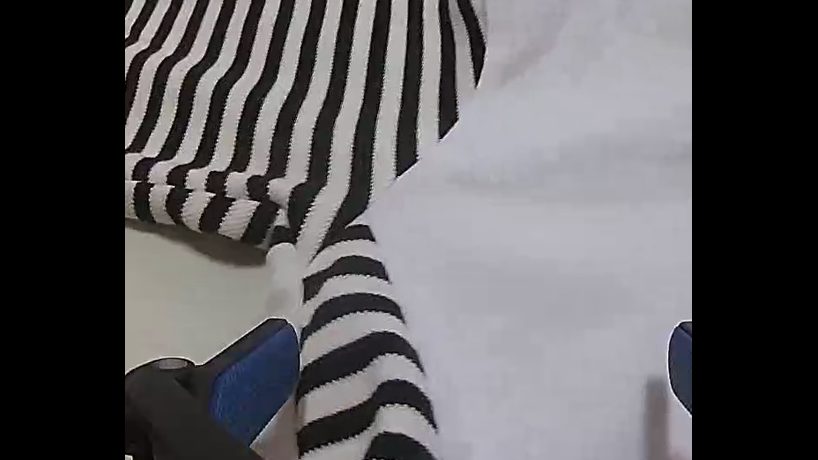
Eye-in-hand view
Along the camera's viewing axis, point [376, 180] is 234mm out.
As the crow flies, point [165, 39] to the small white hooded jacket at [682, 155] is 239mm.
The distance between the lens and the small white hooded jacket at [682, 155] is 226mm.
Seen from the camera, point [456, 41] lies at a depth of 272mm.
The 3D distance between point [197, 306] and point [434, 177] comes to 94mm.
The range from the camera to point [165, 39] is 294mm.
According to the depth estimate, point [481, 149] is 238mm from the camera.
